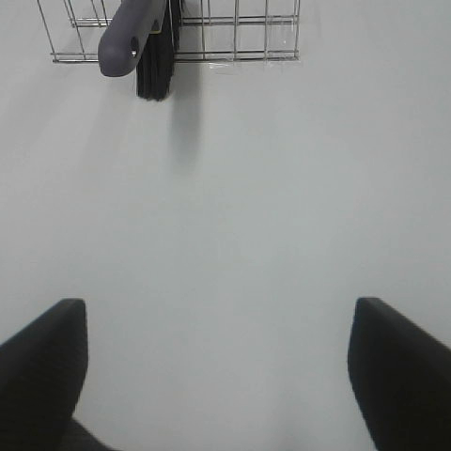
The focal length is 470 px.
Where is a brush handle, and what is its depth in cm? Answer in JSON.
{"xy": [137, 18], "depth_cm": 38.5}
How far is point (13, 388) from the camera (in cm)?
7.9
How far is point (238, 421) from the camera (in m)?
0.31
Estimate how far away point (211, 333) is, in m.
0.35
